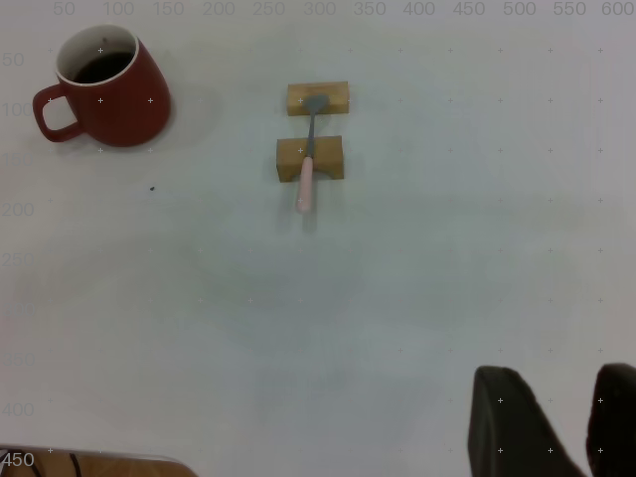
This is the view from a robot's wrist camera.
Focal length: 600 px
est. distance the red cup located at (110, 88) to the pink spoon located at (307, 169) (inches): 7.4
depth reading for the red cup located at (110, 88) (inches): 21.2
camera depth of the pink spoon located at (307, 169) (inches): 21.6
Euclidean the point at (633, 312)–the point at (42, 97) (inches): 21.5
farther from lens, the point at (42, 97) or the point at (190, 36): point at (190, 36)
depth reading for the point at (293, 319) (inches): 19.8
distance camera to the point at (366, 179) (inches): 22.3
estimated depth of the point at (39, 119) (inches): 22.6
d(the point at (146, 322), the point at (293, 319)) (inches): 4.9
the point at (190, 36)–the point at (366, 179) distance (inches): 10.8
